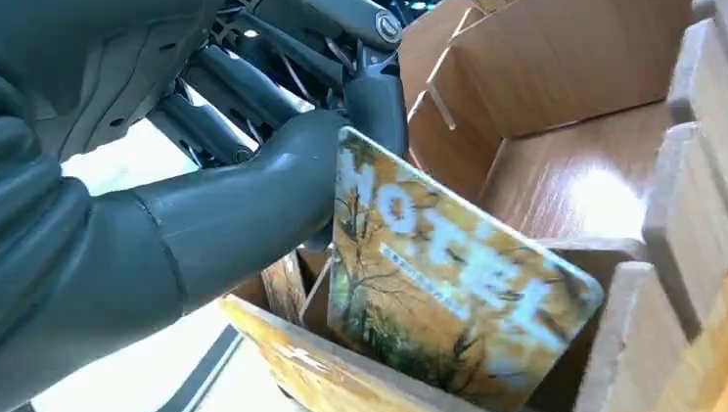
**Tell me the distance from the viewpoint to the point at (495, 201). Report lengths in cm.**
16.4 centimeters

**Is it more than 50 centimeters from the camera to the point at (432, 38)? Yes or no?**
no

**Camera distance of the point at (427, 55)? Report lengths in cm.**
21.1 centimeters

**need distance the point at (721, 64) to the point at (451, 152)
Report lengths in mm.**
93 millimeters

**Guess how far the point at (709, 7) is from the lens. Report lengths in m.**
0.076 meters

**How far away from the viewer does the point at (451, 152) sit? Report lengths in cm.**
16.3 centimeters

